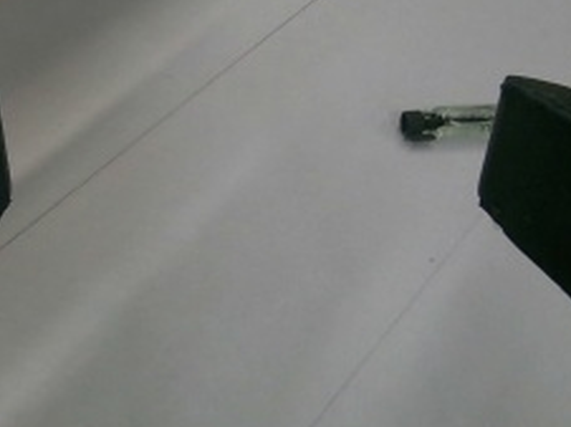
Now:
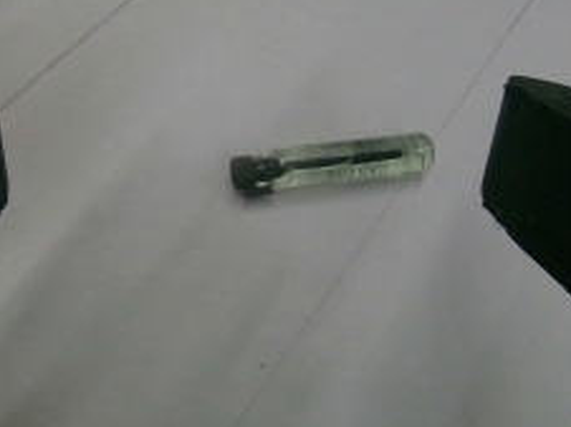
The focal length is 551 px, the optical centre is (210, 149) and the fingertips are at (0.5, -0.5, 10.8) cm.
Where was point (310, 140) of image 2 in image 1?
[463, 102]
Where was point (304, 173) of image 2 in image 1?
[459, 125]
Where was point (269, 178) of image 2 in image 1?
[433, 127]
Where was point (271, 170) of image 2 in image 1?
[435, 121]
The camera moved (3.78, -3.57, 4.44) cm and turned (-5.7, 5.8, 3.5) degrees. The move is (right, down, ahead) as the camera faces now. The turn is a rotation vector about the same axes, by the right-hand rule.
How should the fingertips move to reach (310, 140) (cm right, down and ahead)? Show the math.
Same point in image 1: (463, 102)
Lens distortion: small
With the camera's turn undone = (463, 102) rotated by (5.7, -5.8, -3.5) degrees = (397, 36)
Parallax in y = 36 - 140 = -104 px
Pixels from centre = 36 - 149 = -113 px
Depth = (focal length × move down - pixels from centre × move ahead) / parallax = (551 × (-3.57) - (-113) × 4.44) / (-104) = (-1967.07 - (-501.72)) / (-104) = -1465.35 / (-104) = 14.1 cm
Right of the camera = (x - centre x) × depth / focal length = (310 - 210) × 14.1 / 551 = 2.6 cm
Down from the camera = (y - centre y) × depth / focal length = (140 - 149) × 14.1 / 551 = -0.2 cm
From the fingertips = (right, down, depth) - fingertips = (2.6, -0.2, 14.1) - (0.5, -0.5, 10.8) = (2.1, 0.3, 3.3) cm
Between the fingers? no
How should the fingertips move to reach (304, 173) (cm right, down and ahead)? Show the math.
Same point in image 1: (459, 125)
Lens distortion: small
With the camera's turn undone = (459, 125) rotated by (5.7, -5.8, -3.5) degrees = (393, 59)
Parallax in y = 59 - 173 = -114 px
Pixels from centre = 59 - 149 = -90 px
Depth = (focal length × move down - pixels from centre × move ahead) / parallax = (551 × (-3.57) - (-90) × 4.44) / (-114) = (-1967.07 - (-399.6)) / (-114) = -1567.47 / (-114) = 13.7 cm
Right of the camera = (x - centre x) × depth / focal length = (304 - 210) × 13.7 / 551 = 2.3 cm
Down from the camera = (y - centre y) × depth / focal length = (173 - 149) × 13.7 / 551 = 0.6 cm
From the fingertips = (right, down, depth) - fingertips = (2.3, 0.6, 13.7) - (0.5, -0.5, 10.8) = (1.8, 1.1, 2.9) cm
Between the fingers? no
